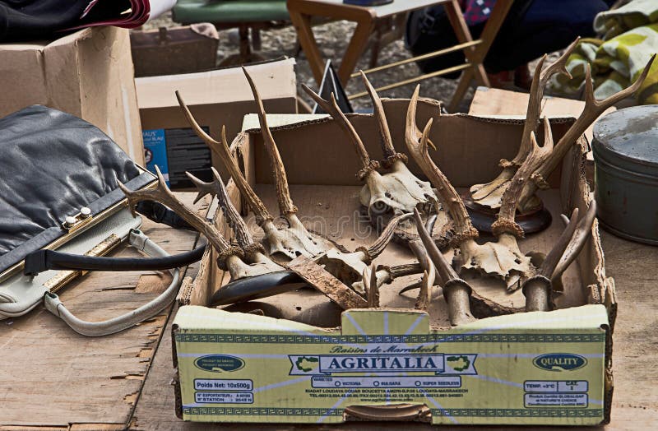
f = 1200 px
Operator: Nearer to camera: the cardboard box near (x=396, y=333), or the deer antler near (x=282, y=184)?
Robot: The cardboard box
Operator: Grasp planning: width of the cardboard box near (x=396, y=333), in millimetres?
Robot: 387 millimetres
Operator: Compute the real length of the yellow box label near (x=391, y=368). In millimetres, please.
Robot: 372 millimetres
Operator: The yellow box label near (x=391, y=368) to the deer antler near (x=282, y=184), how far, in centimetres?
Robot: 37.2 centimetres
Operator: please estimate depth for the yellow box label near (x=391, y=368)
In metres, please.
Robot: 1.055 metres
